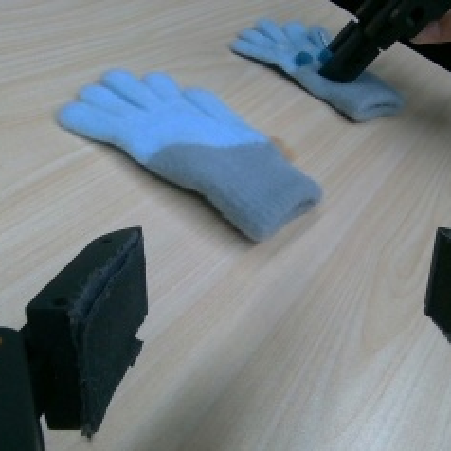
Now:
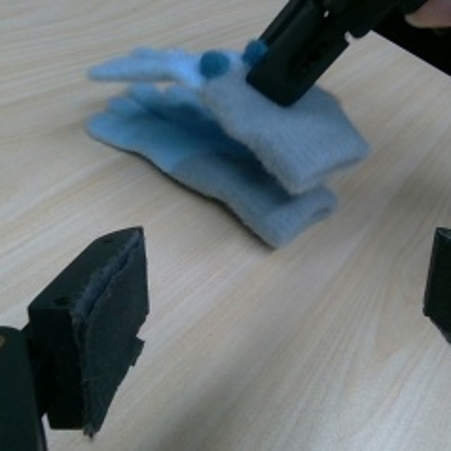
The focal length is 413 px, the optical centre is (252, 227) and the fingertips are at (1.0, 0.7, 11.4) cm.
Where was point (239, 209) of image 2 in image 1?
[219, 202]
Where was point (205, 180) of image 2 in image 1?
[183, 172]
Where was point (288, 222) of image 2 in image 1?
[270, 215]
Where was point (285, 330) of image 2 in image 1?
[267, 328]
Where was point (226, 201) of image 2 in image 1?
[205, 194]
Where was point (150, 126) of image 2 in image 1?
[126, 115]
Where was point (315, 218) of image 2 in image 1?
[298, 211]
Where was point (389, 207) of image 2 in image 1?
[375, 198]
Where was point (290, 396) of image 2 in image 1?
[272, 397]
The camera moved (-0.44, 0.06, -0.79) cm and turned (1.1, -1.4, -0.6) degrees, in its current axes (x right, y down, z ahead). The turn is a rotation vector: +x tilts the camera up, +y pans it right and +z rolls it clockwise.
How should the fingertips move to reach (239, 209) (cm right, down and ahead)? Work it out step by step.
Match in image 1: (219, 202)
Lens distortion: small
With the camera's turn undone = (219, 202) rotated by (-1.1, 1.4, 0.6) degrees = (229, 210)
Disparity in x = 229 − 239 = -10 px
Pixels from centre = 229 − 252 = -23 px
Depth = (focal length × move right − pixels from centre × move ahead) ÷ disparity = (413 × (-0.44) − (-23) × (-0.79)) ÷ (-10) = (-181.72 − 18.17) ÷ (-10) = -199.89 ÷ (-10) = 20.0 cm
Right of the camera = (x − centre x) × depth ÷ focal length = (239 − 252) × 20.0 ÷ 413 = -0.6 cm
Down from the camera = (y − centre y) × depth ÷ focal length = (209 − 227) × 20.0 ÷ 413 = -0.9 cm
Offset = (right, down, depth) − fingertips = (-0.6, -0.9, 20.0) − (1.0, 0.7, 11.4) = (-1.6, -1.6, 8.6) cm
Between the fingers? no
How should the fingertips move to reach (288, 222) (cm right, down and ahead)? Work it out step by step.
Match in image 1: (270, 215)
Lens distortion: small
With the camera's turn undone = (270, 215) rotated by (-1.1, 1.4, 0.6) degrees = (280, 223)
Disparity in x = 280 − 288 = -8 px, too small to triangulate
Depth by eye ≈ 18.8 cm
Right of the camera = (x − centre x) × depth ÷ focal length = (288 − 252) × 18.8 ÷ 413 = 1.6 cm
Down from the camera = (y − centre y) × depth ÷ focal length = (222 − 227) × 18.8 ÷ 413 = -0.2 cm
Offset = (right, down, depth) − fingertips = (1.6, -0.2, 18.8) − (1.0, 0.7, 11.4) = (0.6, -0.9, 7.4) cm
Between the fingers? no
